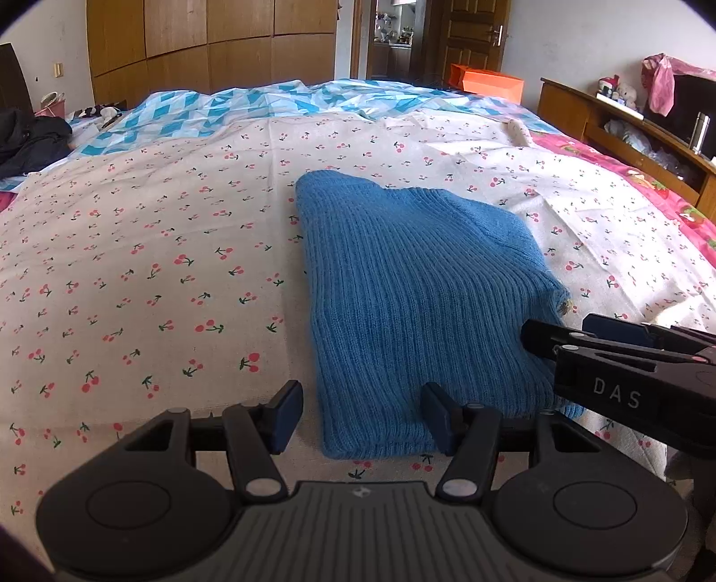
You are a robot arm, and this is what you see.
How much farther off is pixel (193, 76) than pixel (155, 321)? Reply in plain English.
1.341 m more distance.
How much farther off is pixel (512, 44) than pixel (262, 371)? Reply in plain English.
1.479 m more distance.
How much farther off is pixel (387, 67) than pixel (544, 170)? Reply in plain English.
3.620 m more distance.
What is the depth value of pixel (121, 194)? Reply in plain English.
Maybe 0.329 m.
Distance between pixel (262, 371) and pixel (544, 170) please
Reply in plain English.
The distance is about 0.498 m.
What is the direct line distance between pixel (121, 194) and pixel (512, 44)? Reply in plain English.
About 2.637 m.
